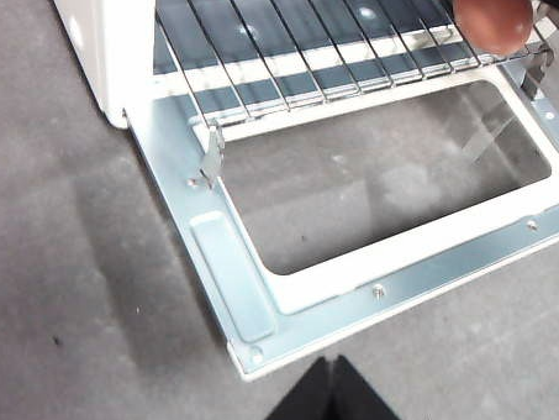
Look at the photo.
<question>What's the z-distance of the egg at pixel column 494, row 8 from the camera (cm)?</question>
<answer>~31.2 cm.</answer>
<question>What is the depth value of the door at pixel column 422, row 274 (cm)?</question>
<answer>~32.2 cm.</answer>
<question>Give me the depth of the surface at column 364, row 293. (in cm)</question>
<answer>~30.7 cm.</answer>
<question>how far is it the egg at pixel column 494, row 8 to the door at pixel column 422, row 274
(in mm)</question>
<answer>~156 mm.</answer>
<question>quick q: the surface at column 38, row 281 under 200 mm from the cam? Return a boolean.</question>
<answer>False</answer>
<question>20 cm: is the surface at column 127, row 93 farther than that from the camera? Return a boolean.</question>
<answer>True</answer>
